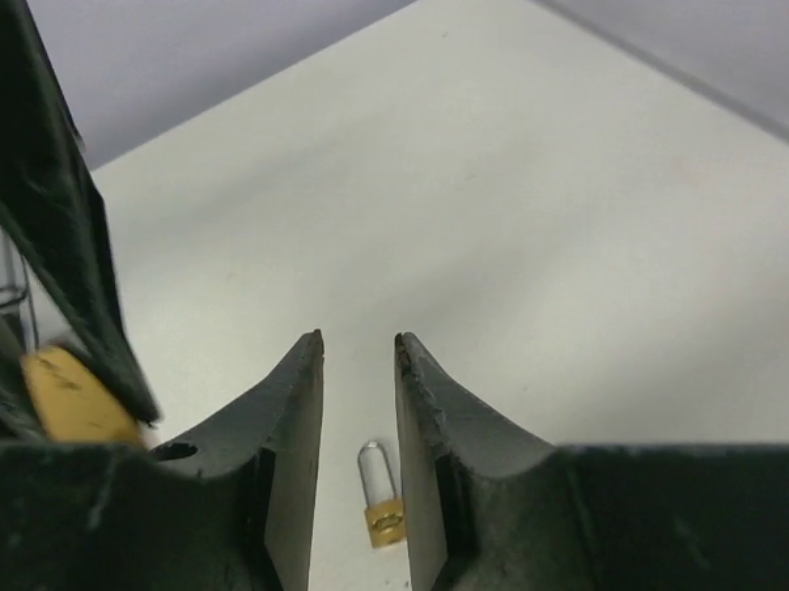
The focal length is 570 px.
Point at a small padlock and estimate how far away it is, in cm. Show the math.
Position in the image: (384, 511)
Opposite edges: (375, 441), (387, 544)
Span in the image = sqrt((387 - 375)^2 + (544 - 441)^2) = 104 px
Physical span: about 7.3 cm
Depth = focal length * physical span / span in the image = 570 * 7.3 / 104 = 40.0 cm
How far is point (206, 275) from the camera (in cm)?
57.6
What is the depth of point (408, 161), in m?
0.603
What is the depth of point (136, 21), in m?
0.671
